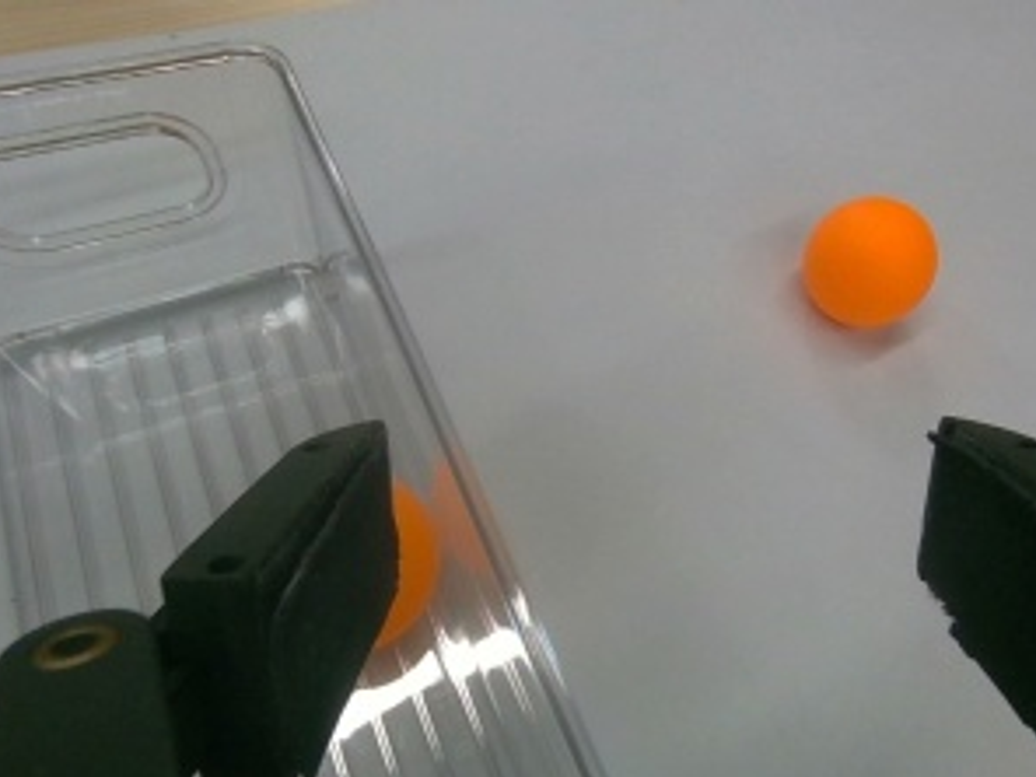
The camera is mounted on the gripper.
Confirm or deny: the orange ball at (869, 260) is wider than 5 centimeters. no
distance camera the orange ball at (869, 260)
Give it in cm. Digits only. 22.4
